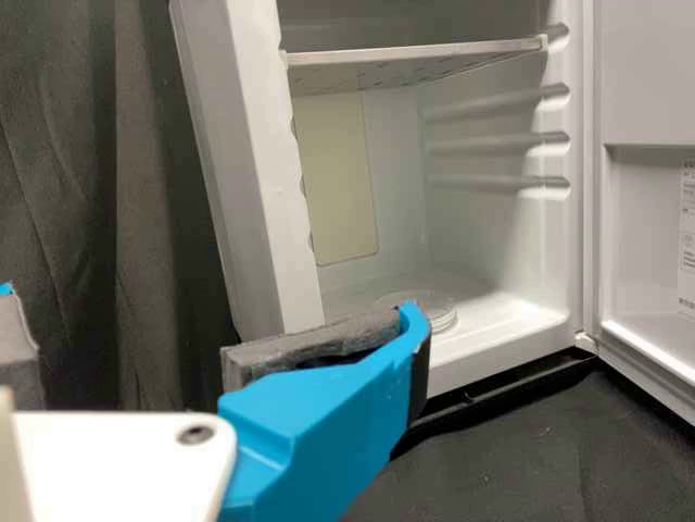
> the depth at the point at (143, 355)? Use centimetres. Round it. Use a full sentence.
The z-distance from the camera to the point at (143, 355) is 76 cm.
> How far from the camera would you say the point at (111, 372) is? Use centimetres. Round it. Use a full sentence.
The camera sees the point at (111, 372) at a depth of 78 cm.
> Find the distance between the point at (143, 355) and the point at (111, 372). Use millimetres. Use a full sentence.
The direct distance between the point at (143, 355) and the point at (111, 372) works out to 68 mm.
